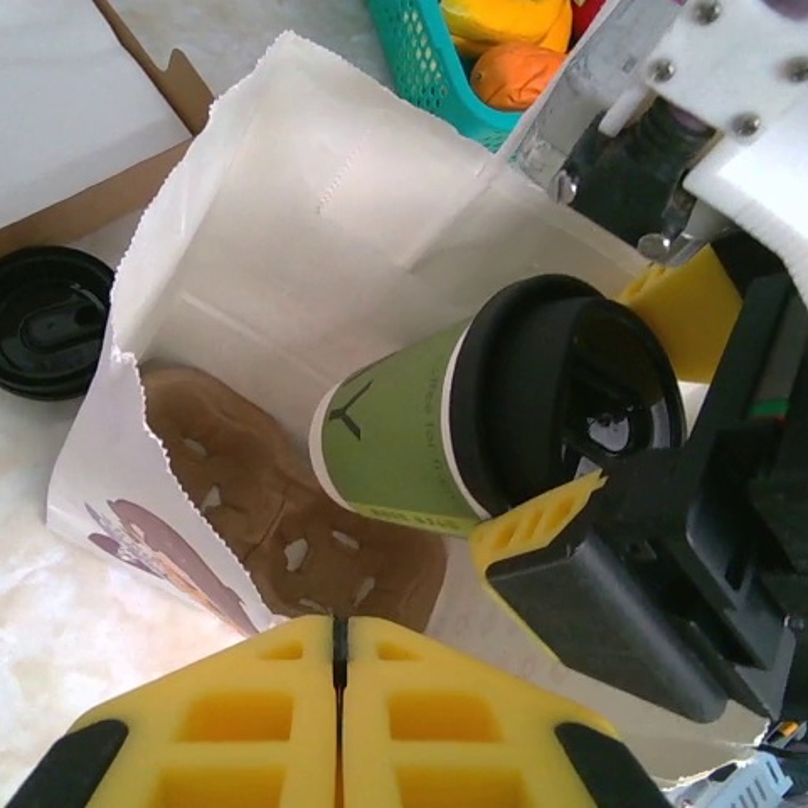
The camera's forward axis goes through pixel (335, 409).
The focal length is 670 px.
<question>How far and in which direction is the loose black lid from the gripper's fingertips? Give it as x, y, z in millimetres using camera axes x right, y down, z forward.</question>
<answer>-172, -85, 283</answer>
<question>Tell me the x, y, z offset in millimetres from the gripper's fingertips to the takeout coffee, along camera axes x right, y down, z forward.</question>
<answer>21, -23, 114</answer>
